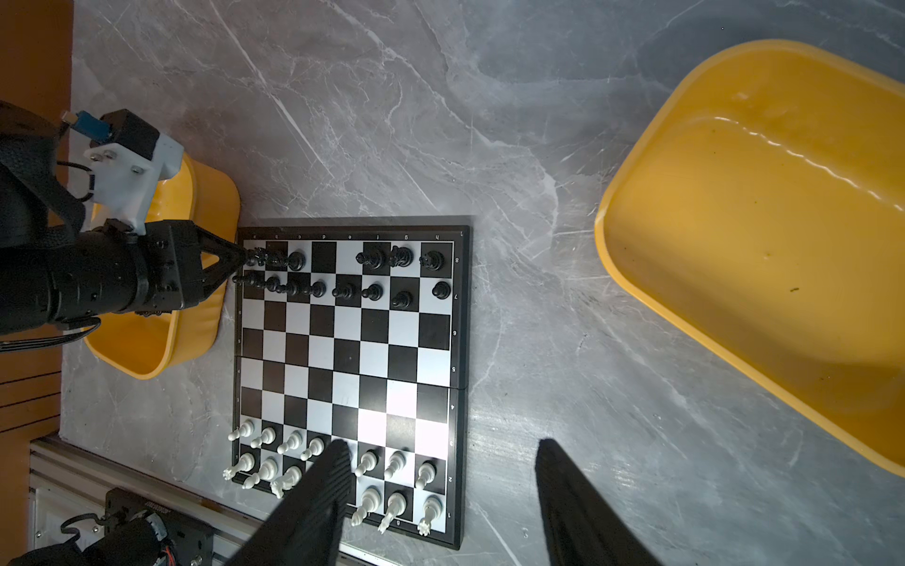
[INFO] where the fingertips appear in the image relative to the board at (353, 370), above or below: below
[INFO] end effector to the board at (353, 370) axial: 19 cm
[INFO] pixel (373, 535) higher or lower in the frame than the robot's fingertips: lower
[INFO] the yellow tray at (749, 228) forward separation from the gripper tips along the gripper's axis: 17 cm
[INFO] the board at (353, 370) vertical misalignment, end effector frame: 14 cm down
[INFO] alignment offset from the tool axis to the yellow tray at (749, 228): 24 cm right, then 1 cm up
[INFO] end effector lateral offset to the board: 9 cm left
